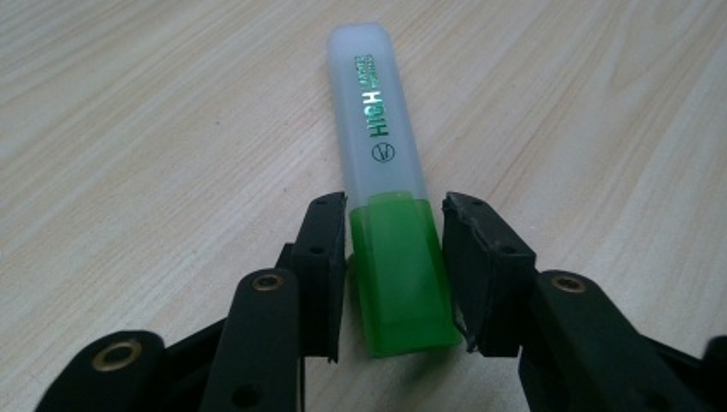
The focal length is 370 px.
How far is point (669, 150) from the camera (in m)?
0.131
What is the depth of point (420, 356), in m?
0.102
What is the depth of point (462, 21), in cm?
16.7
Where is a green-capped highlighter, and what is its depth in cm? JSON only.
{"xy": [396, 253], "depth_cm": 8.9}
